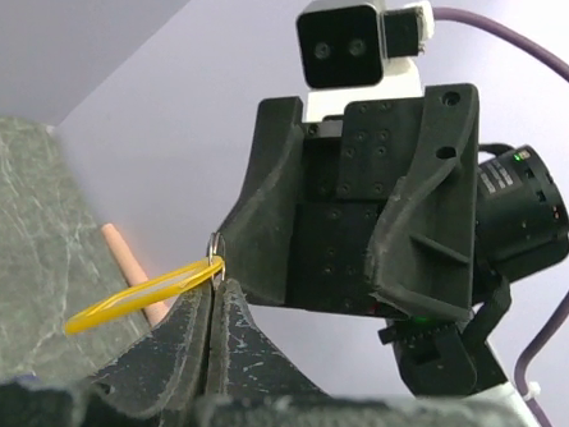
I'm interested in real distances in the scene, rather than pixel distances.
The estimated distance from pixel column 137, row 90 to pixel column 267, row 63 is twenty-four centimetres.
Measured from the camera, pixel column 120, row 179 is ninety-six centimetres away.
Of pixel column 267, row 63 and pixel column 272, row 285, the camera is closer to pixel column 272, row 285.
Of pixel column 73, row 72 and pixel column 285, row 179, the one with the larger depth is pixel column 73, row 72.
Of pixel column 469, row 358 and pixel column 137, row 90, nearest the camera position is pixel column 469, row 358.
